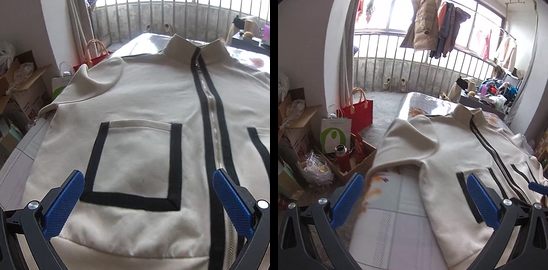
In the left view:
Is it the case that the large cream jacket at x=145, y=102 is closer to the camera than the point at x=178, y=130? (yes/no)
Answer:
No
What's the z-distance of the barred balcony railing at x=171, y=18 from the camera? (in m)
Answer:
1.617 m
How far are the barred balcony railing at x=171, y=18 and the large cream jacket at x=145, y=102 from each other? (in m)
Answer:
2.063 m
the depth at the point at x=173, y=237? (in m)
Answer:
0.109 m
